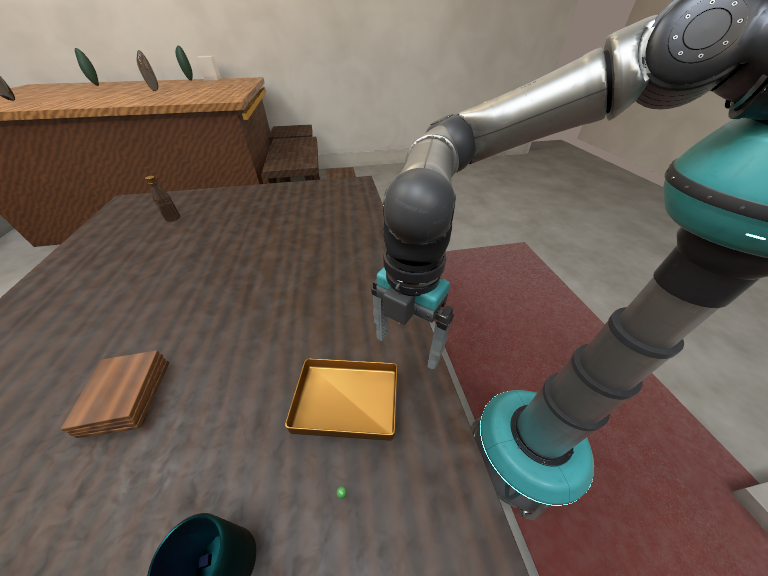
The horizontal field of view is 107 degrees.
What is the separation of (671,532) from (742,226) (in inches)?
54.02

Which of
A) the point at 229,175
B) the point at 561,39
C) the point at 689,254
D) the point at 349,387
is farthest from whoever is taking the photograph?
the point at 561,39

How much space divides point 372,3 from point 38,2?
288.1cm

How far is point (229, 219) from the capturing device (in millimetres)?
1218

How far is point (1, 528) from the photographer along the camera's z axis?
1.555ft

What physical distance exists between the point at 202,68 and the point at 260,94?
61.8 cm

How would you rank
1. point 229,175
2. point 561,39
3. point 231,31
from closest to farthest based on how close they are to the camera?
point 229,175 < point 231,31 < point 561,39

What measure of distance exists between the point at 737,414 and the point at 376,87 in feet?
12.882

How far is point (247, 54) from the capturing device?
2.861m

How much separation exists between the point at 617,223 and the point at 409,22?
2.916 m

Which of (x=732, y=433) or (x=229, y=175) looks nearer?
(x=732, y=433)

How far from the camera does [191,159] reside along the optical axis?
7.283 ft

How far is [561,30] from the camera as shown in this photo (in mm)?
3210

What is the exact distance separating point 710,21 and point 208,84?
3.403m

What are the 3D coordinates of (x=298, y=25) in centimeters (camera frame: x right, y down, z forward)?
(-84.6, -259.8, 278.8)

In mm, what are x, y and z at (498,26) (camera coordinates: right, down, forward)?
(1252, -2860, 3082)

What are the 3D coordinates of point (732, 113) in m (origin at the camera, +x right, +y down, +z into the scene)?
(0.423, -0.212, 0.342)

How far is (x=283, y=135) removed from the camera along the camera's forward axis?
2.986 meters

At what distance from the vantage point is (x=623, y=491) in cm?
114.8

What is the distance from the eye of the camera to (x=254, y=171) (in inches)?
93.06

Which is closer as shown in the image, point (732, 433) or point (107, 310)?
point (107, 310)

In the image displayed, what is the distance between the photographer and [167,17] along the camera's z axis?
8.508 ft

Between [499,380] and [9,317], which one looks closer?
[9,317]
